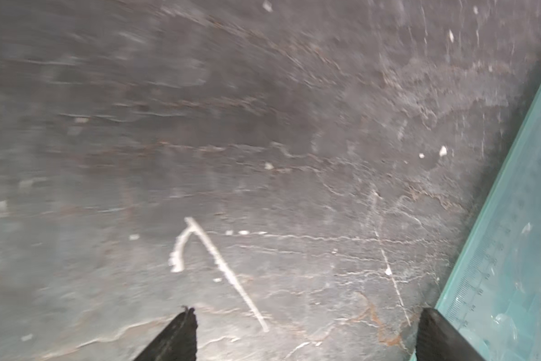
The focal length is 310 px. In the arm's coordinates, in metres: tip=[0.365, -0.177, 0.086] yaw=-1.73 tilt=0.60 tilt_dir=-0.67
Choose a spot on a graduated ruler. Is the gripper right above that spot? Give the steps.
Graduated ruler: pixel (486, 277)
Spot straight below the gripper: (265, 269)
Offset right in the image ≈ 0.149 m
Offset up in the image ≈ -0.018 m
Image right, in the arm's axes = (cos(yaw), sin(yaw)) = (cos(-1.73), sin(-1.73)) = (-0.159, -0.987)
Image up, in the arm's axes = (-sin(yaw), cos(yaw)) = (0.987, -0.159)
Move = offset right · image right + offset up · image up = 0.149 · (-0.159, -0.987) + (-0.018) · (0.987, -0.159) = (-0.041, -0.144) m
New position = tip + move = (0.365, -0.177) + (-0.041, -0.144) = (0.324, -0.321) m
Length of the move = √((-0.041)² + (-0.144)²) = 0.150 m
Lined up (within 0.02 m)? 0.150 ≥ 0.02, so no
